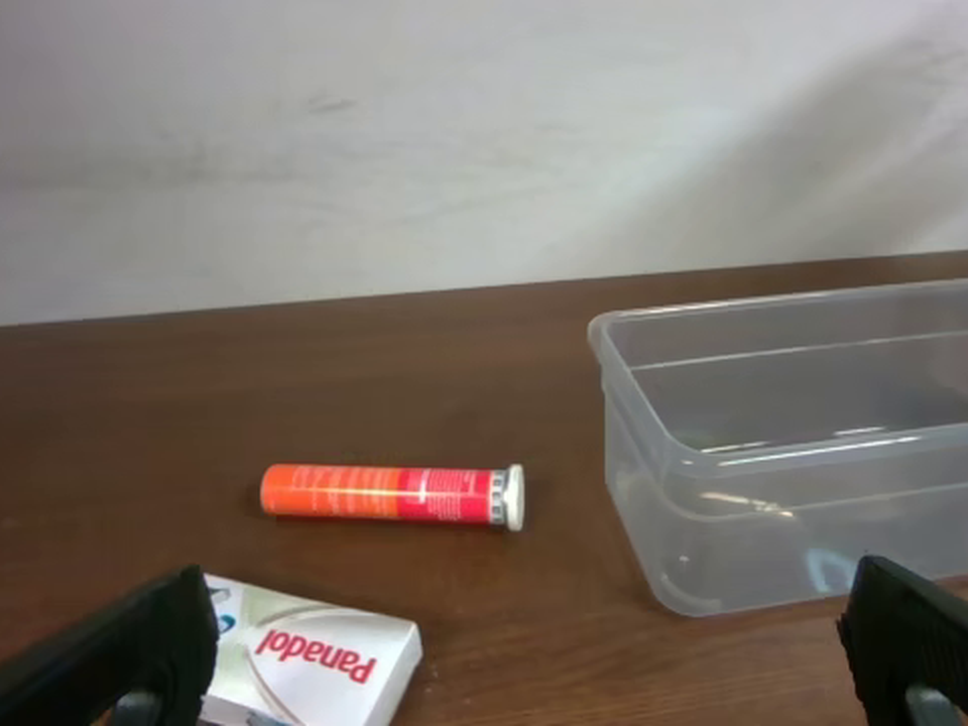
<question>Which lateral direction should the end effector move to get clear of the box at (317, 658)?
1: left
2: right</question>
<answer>2</answer>
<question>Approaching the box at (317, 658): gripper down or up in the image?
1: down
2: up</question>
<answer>1</answer>
